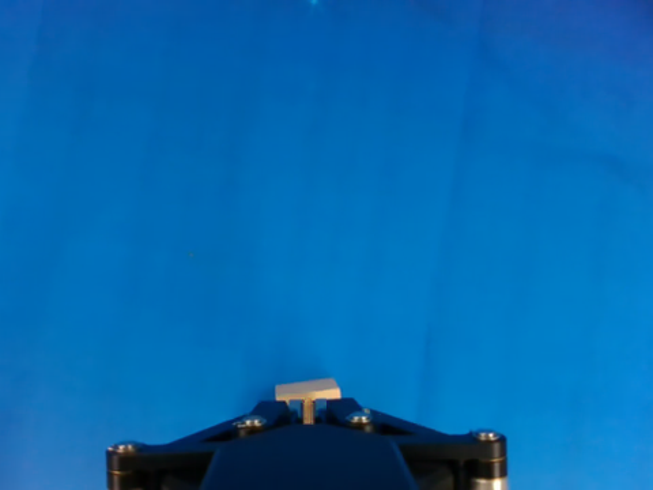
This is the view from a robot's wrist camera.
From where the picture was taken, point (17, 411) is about 289 millimeters away.
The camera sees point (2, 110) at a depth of 298 millimeters.
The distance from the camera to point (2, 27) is 301 millimeters.
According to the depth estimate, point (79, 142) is 300 millimeters from the camera.
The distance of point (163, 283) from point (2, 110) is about 115 millimeters.
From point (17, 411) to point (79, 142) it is 133 millimeters.
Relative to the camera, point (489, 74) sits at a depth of 323 millimeters.
